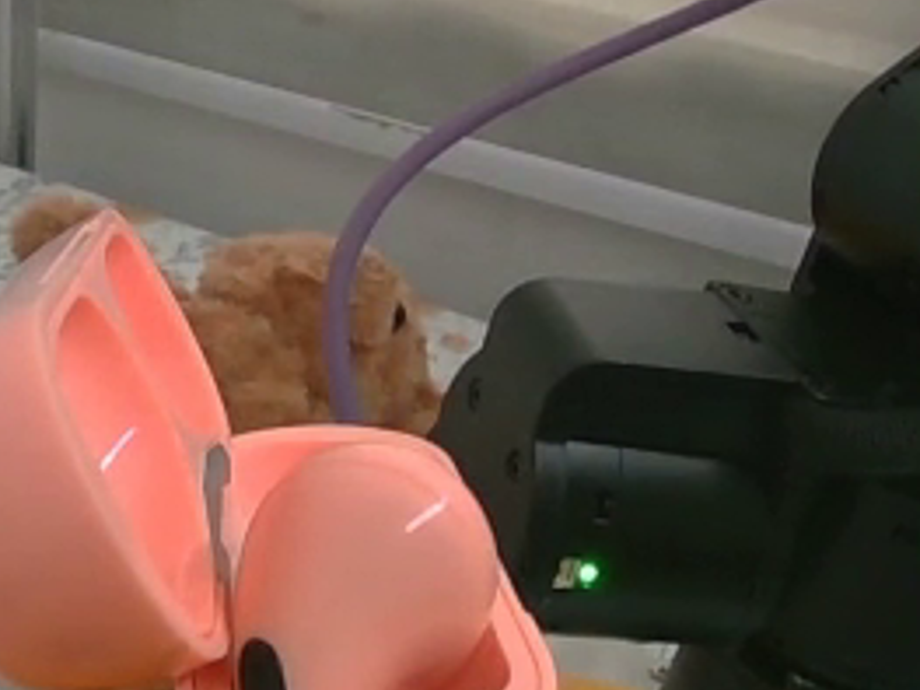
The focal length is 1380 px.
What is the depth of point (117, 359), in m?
0.090
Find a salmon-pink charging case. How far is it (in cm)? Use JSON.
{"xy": [64, 513], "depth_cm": 7.2}
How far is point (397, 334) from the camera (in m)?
0.624
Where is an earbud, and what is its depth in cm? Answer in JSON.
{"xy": [369, 576], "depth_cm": 7.5}
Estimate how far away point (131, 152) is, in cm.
100.9
